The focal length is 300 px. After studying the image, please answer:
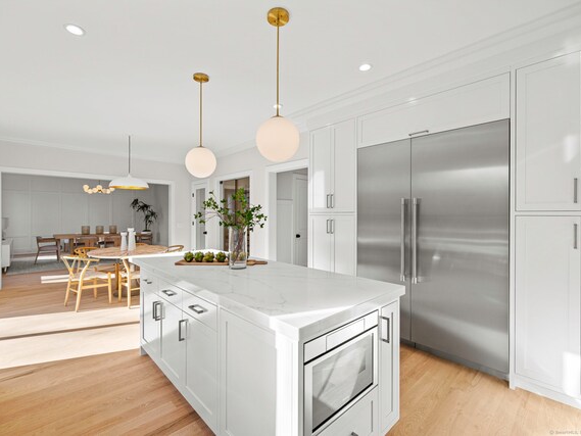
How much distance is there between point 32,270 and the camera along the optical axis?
22.1 ft

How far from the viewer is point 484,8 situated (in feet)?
6.42

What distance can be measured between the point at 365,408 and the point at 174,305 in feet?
4.26

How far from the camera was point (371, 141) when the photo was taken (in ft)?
10.0

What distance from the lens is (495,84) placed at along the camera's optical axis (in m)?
2.34

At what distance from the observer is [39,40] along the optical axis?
2.16 meters

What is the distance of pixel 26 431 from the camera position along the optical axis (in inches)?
67.7

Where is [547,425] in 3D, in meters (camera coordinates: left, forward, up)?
(-1.57, 1.92, -1.27)

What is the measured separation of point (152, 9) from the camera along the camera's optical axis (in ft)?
6.16

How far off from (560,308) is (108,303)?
4.92 meters

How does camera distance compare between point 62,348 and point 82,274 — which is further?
point 82,274

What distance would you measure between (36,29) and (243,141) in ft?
11.1

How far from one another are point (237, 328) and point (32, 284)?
234 inches

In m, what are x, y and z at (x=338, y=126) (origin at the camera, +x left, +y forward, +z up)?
(-0.52, 3.35, 1.01)

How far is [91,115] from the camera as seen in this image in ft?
12.5

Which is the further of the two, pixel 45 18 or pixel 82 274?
pixel 82 274

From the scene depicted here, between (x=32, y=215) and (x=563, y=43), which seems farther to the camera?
(x=32, y=215)

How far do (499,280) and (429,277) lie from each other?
1.66ft

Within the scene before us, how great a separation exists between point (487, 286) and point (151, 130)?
4584mm

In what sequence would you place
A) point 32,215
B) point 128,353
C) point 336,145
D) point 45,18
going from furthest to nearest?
point 32,215, point 336,145, point 128,353, point 45,18

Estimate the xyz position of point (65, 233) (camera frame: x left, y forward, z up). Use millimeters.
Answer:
(7650, 9908, -521)

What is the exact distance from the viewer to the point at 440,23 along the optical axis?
2.10m

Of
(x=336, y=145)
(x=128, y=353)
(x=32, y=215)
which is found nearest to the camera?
(x=128, y=353)
